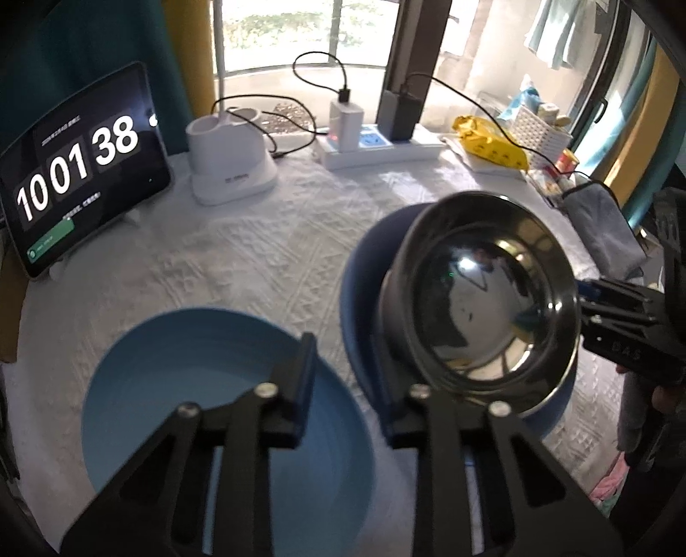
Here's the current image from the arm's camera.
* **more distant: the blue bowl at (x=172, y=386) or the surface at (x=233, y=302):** surface at (x=233, y=302)
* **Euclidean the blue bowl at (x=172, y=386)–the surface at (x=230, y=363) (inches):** 2.0
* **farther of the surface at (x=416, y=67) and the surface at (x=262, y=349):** surface at (x=416, y=67)
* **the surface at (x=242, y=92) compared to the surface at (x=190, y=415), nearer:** surface at (x=190, y=415)
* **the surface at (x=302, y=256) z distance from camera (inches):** 9.3
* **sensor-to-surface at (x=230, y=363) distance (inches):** 6.3
